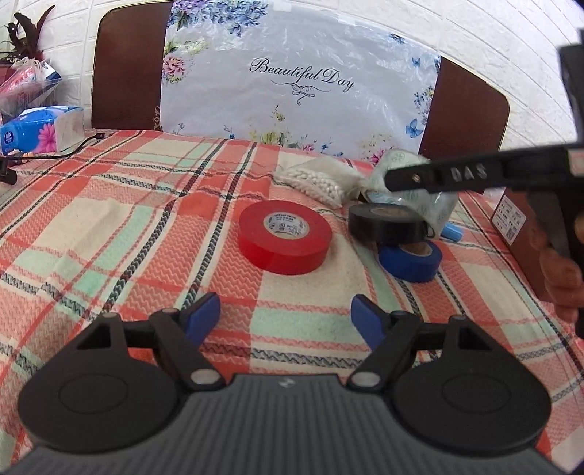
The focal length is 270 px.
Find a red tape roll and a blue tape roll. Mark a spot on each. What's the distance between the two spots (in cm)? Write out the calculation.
Red tape roll: at (285, 241), depth ≈ 18.8 cm
Blue tape roll: at (411, 261), depth ≈ 19.4 cm
Difference across the image ≈ 9.9 cm
Depth difference = 19.4 − 18.8 = 0.6 cm
Straight-line distance = √(difference across the image² + depth difference²) = √(9.9² + 0.6²) = 9.9 cm
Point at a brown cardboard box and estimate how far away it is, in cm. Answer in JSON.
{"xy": [518, 223], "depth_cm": 27.2}
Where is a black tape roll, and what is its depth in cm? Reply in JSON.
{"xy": [387, 225], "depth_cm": 20.7}
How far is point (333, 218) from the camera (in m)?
0.247
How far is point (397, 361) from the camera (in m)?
0.065
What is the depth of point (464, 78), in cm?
36.0
